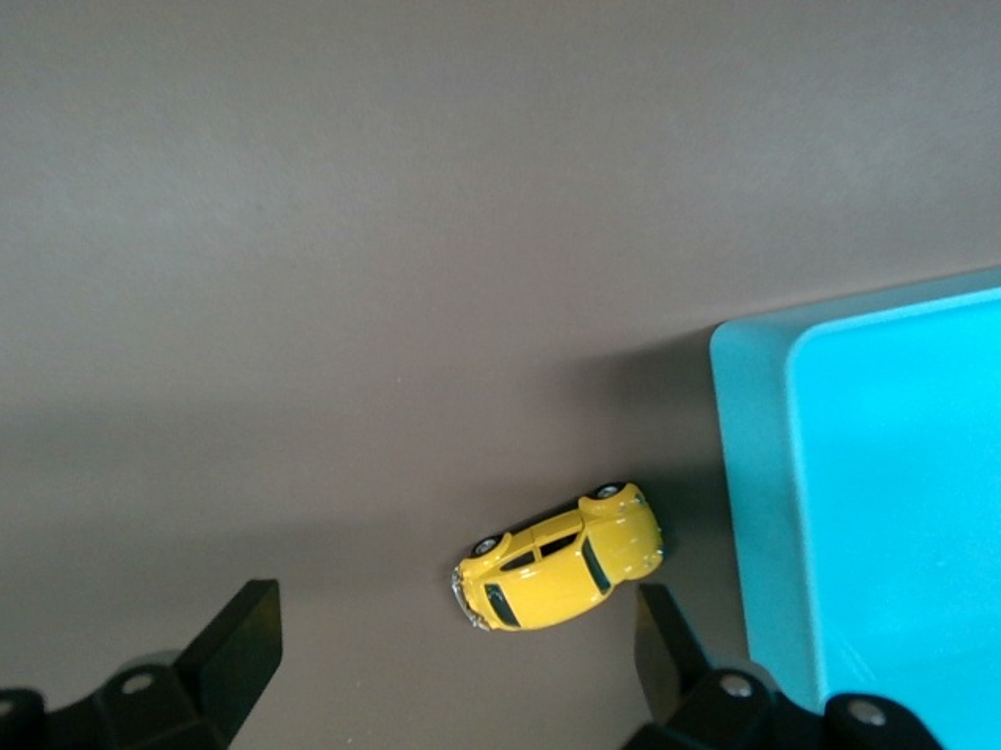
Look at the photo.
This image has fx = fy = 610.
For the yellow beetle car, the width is 0.05 meters.
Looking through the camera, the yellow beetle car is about 0.29 meters away.
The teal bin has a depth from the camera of 0.31 meters.
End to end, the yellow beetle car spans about 0.11 meters.
